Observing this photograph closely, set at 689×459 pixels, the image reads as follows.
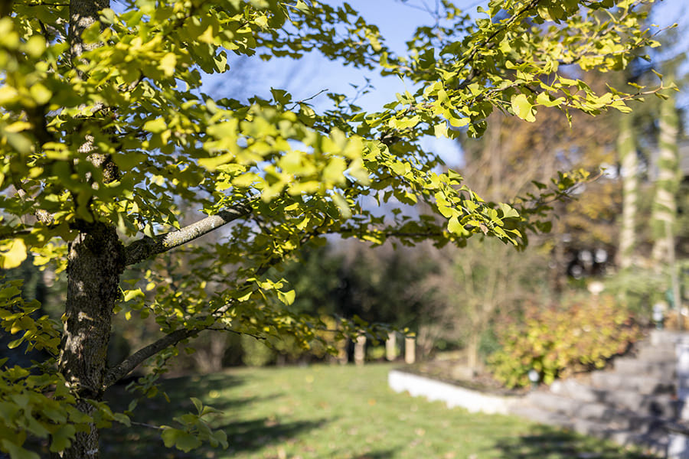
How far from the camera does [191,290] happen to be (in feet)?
7.77

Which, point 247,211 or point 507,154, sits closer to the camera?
point 247,211

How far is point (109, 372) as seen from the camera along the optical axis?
5.34 ft

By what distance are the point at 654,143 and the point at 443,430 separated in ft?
60.4

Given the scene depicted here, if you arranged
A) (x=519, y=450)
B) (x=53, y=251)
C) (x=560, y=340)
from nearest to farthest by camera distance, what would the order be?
(x=53, y=251), (x=519, y=450), (x=560, y=340)

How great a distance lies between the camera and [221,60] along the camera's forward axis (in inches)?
55.1

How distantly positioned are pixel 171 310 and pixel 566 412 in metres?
6.08

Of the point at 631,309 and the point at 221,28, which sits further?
the point at 631,309

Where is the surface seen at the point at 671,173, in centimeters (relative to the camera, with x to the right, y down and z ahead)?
(1068, -184, 1377)

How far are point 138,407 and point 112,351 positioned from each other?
3.37 meters

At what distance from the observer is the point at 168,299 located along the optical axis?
206cm

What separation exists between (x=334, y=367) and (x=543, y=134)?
10.7 metres

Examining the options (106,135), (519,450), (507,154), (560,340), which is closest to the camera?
(106,135)

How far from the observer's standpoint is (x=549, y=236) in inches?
531

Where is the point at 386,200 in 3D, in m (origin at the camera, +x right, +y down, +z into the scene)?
(0.18, -0.12, 1.79)

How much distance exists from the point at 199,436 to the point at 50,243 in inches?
53.2

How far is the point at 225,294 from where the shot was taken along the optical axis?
1.57 metres

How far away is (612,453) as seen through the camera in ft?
15.3

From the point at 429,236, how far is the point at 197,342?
1062 cm

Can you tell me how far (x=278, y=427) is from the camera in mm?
5605

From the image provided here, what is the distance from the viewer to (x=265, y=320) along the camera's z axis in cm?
211

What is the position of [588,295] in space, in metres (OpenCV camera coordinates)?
(4.94, 1.34, 8.55)

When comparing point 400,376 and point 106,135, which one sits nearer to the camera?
point 106,135
